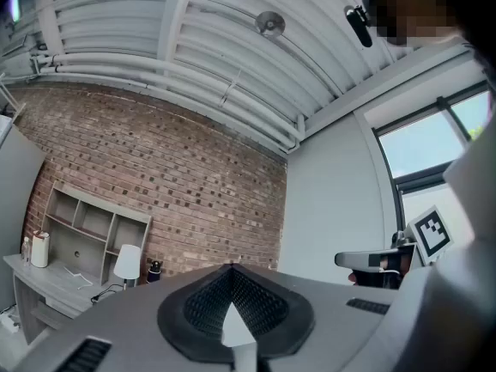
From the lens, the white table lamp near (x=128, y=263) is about 57.5 cm away.
